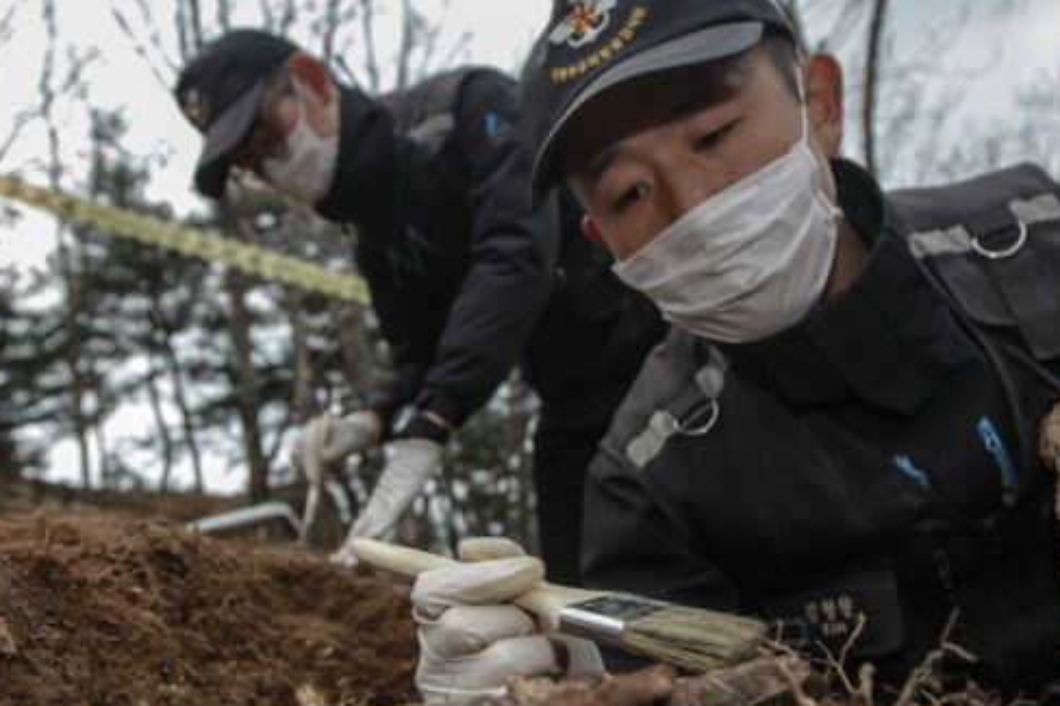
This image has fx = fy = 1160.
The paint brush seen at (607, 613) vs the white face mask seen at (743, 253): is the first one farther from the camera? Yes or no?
no
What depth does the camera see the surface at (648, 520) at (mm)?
About 932 mm from the camera.
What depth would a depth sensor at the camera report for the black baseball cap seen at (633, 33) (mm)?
It's 850 mm away.
